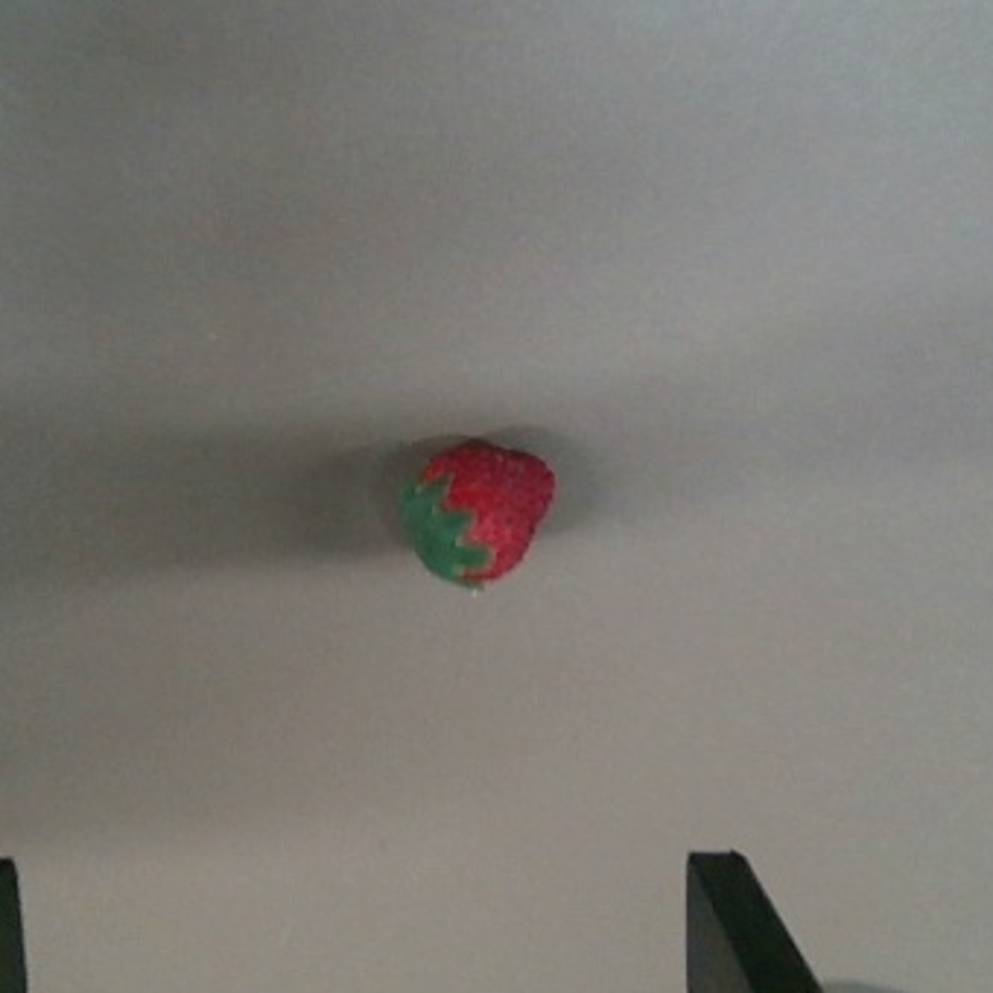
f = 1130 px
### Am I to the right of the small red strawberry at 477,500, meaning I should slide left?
No.

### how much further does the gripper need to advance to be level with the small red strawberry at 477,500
3.8 inches more.

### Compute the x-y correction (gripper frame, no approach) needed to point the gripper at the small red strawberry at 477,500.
Move the gripper 0.9 inches right and 1.6 inches up.

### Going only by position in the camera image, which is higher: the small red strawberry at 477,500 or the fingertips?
In the camera image, the small red strawberry at 477,500 appears higher than the fingertips.

